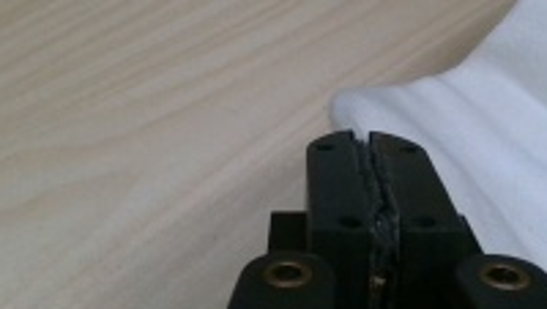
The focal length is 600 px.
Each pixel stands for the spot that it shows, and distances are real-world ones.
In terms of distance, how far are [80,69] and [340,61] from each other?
0.092 metres

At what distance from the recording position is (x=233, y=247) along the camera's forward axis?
17.9cm

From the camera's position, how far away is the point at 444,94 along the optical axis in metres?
0.157

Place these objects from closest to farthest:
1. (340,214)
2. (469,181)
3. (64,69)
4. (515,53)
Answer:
(340,214) < (469,181) < (515,53) < (64,69)

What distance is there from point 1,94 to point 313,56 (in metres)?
0.107

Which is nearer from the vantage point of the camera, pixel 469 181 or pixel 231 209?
pixel 469 181

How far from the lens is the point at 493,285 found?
0.069 m

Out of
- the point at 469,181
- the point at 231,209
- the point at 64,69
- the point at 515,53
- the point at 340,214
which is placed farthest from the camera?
the point at 64,69

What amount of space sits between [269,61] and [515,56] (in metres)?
0.088

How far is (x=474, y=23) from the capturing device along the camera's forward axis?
0.767ft

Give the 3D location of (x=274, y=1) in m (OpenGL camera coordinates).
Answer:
(0.001, 0.060, -0.233)

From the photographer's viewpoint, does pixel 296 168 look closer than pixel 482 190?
No

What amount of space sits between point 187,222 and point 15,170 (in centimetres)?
5.6

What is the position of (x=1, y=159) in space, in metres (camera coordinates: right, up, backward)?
(-0.084, -0.002, -0.190)

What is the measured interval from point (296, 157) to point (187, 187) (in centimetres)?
3.7

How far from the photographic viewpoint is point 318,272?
0.074 metres

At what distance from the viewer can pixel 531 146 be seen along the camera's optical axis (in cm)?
15.2

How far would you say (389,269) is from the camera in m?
0.082

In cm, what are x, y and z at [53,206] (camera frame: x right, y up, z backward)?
(-6.6, -1.6, -18.3)

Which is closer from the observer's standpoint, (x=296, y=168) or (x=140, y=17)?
(x=296, y=168)

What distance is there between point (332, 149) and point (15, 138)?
12.9cm

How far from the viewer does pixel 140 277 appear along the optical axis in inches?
6.80

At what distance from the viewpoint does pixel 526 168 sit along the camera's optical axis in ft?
0.477
